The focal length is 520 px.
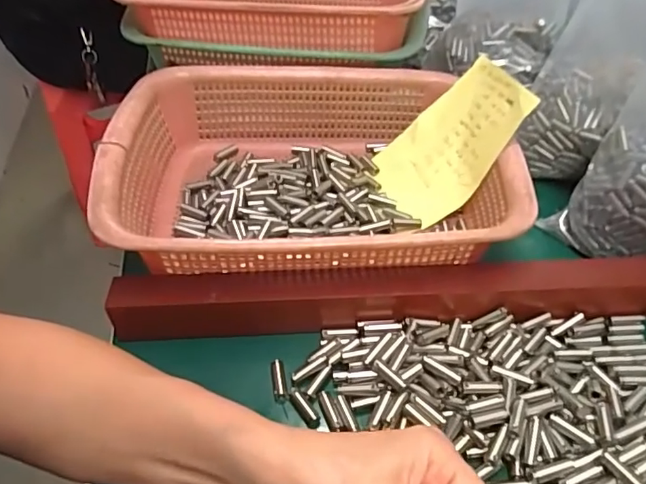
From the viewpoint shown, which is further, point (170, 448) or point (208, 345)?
point (208, 345)

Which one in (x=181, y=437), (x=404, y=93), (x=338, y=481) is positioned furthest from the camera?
(x=404, y=93)

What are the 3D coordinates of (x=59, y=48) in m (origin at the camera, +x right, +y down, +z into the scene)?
(-0.535, -0.395, 1.085)

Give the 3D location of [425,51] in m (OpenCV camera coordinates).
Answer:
(0.121, -0.225, 0.615)

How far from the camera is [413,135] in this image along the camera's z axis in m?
0.478

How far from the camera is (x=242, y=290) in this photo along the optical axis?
341mm

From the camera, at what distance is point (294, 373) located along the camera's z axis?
1.084 ft

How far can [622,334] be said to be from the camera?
1.163 ft

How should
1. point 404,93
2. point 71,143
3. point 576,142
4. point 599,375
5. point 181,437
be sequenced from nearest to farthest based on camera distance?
1. point 181,437
2. point 599,375
3. point 576,142
4. point 404,93
5. point 71,143

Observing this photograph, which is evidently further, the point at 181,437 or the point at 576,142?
the point at 576,142

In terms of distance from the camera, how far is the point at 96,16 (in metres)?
1.051

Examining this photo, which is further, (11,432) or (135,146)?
(135,146)

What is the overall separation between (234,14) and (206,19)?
0.028m

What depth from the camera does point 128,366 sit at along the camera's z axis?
11.13 inches

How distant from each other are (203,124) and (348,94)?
0.135m

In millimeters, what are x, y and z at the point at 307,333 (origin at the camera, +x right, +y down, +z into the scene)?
(-11, 63, 362)

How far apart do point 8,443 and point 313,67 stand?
367mm

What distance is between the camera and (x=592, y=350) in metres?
0.345

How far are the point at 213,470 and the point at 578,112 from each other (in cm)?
38.8

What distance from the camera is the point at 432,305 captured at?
1.158 feet

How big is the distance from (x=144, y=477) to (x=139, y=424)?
0.029 m

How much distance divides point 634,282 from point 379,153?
0.238m

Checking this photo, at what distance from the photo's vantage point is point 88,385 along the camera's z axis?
0.270 metres
